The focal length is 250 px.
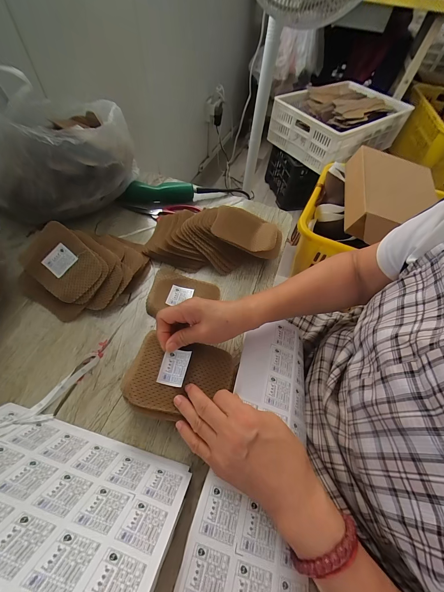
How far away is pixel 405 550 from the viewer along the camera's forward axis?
0.19 metres

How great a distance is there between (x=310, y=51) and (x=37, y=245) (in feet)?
7.04

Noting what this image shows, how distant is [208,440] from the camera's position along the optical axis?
0.25 metres

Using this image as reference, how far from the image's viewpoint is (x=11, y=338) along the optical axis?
1.259 feet

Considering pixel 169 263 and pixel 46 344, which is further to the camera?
pixel 169 263

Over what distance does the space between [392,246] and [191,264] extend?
1.044 feet

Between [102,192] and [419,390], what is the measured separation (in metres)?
0.57

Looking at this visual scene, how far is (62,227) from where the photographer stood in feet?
1.36

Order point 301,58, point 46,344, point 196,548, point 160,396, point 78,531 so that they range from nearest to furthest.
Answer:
point 78,531 < point 196,548 < point 160,396 < point 46,344 < point 301,58

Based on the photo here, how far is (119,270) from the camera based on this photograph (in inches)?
16.67

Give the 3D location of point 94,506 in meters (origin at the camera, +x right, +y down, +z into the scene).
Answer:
(-0.116, 0.191, 0.223)

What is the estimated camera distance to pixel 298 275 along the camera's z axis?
0.37 metres

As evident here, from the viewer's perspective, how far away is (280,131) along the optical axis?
1.35 m

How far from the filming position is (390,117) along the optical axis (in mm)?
1235

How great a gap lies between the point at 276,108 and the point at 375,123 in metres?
0.49

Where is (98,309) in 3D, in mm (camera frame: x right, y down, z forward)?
(-202, 23, 402)

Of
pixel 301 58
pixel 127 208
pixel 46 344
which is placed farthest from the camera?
pixel 301 58

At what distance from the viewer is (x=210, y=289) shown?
0.45m

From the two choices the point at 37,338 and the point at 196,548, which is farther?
the point at 37,338

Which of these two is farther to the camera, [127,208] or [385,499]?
[127,208]

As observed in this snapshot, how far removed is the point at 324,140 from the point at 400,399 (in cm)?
129.2

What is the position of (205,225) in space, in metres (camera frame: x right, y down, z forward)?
(-0.031, -0.133, 0.466)

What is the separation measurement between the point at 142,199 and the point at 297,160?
1075 mm
